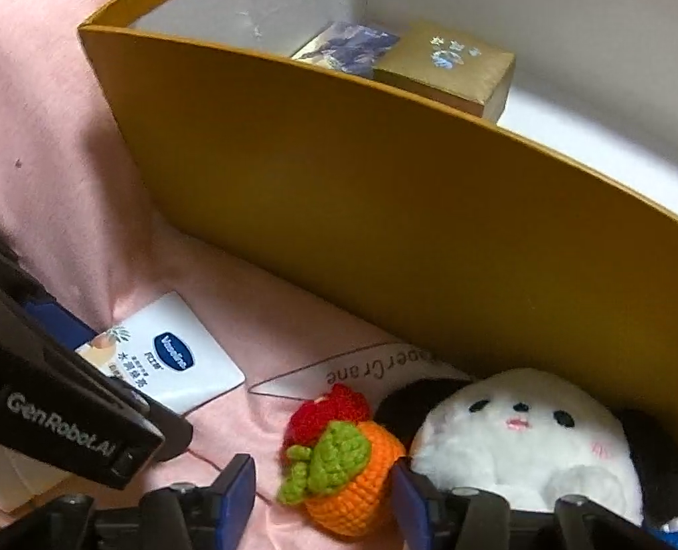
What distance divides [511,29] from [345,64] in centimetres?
11.3

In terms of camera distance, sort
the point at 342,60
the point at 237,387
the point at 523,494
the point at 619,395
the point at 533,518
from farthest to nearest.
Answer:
the point at 342,60
the point at 237,387
the point at 619,395
the point at 523,494
the point at 533,518

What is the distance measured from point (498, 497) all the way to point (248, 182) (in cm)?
13.0

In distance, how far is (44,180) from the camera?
0.597 ft

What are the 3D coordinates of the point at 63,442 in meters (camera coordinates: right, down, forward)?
(-0.061, 0.035, 0.093)

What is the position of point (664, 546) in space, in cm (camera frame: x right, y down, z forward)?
(5.2, 4.1, 5.8)

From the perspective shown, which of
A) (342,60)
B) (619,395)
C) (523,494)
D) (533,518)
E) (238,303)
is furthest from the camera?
(342,60)

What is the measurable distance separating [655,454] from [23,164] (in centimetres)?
25.1

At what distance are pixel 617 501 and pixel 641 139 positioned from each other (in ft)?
0.824

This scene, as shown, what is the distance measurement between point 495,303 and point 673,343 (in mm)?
56

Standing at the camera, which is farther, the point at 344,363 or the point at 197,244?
the point at 197,244

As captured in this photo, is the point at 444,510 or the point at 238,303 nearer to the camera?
the point at 444,510

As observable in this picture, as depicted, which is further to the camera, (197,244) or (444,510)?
(197,244)

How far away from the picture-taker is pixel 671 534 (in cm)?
11.5

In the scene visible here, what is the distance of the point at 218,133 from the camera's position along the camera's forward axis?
0.158 m

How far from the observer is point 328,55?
0.916 ft

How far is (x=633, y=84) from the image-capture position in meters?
0.260

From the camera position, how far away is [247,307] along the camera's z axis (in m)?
0.209

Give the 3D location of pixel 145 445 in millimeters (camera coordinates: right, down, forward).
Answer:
(-48, 42, 113)

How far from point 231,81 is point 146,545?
119 millimetres

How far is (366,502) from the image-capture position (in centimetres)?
15.0

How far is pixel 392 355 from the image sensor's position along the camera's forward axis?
0.638 feet

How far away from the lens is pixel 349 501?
0.150 metres
